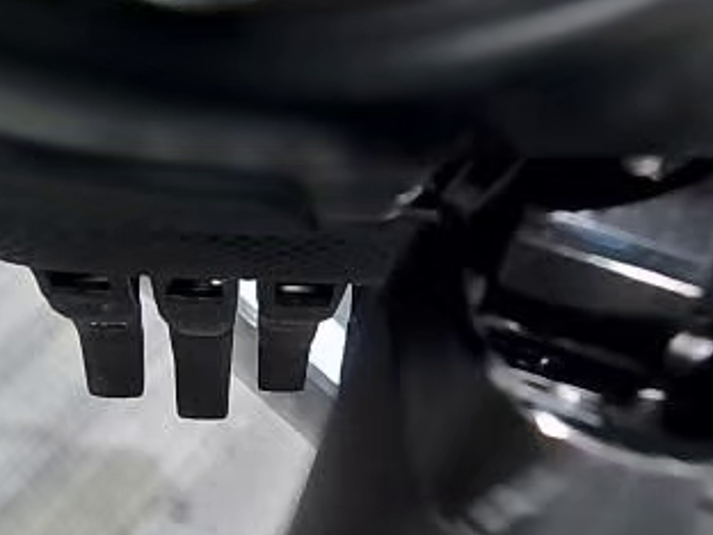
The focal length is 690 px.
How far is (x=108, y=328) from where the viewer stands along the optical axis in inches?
5.53

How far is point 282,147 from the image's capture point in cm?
5.9

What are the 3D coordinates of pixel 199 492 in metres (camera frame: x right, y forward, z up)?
(-0.145, 0.608, -0.207)

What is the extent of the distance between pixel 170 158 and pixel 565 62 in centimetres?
3.1

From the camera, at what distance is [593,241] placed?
0.065m

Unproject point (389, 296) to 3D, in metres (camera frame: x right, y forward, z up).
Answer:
(0.003, 0.072, -0.003)

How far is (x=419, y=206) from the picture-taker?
6.6 cm

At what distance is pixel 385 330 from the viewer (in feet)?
0.230

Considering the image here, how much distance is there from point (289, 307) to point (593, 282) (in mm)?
73

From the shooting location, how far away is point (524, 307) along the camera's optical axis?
0.066 metres

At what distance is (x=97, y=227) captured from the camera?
73 millimetres

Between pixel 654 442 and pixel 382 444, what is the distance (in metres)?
0.024

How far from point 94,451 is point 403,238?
596 millimetres

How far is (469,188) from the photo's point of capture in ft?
0.212

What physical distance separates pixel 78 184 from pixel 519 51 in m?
0.038

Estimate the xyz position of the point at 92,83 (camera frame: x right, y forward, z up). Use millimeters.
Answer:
(-20, 55, 14)

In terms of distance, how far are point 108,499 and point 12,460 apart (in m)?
0.090

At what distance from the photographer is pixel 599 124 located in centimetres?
5.9
